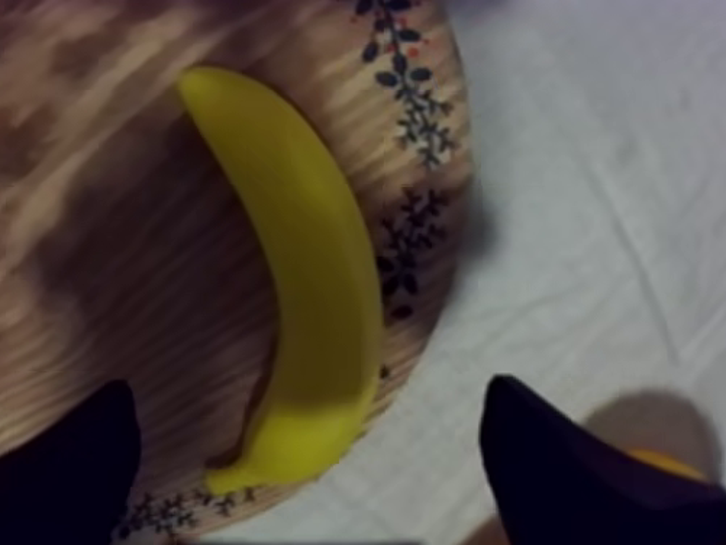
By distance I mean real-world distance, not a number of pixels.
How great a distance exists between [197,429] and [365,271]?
0.093 metres

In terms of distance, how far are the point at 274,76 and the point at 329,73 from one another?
1.8cm

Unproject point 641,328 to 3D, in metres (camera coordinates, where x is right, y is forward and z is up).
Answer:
(0.129, 0.238, -0.026)

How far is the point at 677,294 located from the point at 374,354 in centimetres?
16.3

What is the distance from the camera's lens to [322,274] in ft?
0.510

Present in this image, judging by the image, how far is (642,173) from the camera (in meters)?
0.215

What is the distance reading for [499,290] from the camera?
215mm

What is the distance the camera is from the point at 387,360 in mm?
197

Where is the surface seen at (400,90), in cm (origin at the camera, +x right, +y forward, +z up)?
(1.2, 17.5, 5.8)

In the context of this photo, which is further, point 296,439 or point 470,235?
point 470,235

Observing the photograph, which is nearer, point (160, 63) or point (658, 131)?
point (160, 63)

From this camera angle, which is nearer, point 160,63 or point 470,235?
point 160,63

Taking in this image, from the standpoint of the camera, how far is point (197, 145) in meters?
0.174

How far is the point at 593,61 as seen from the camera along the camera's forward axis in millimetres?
196

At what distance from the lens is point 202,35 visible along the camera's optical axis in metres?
0.163

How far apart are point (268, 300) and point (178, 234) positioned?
0.038m

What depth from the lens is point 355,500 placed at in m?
0.230

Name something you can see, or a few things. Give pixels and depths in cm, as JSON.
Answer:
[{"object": "banana", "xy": [316, 277], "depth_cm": 15.6}]
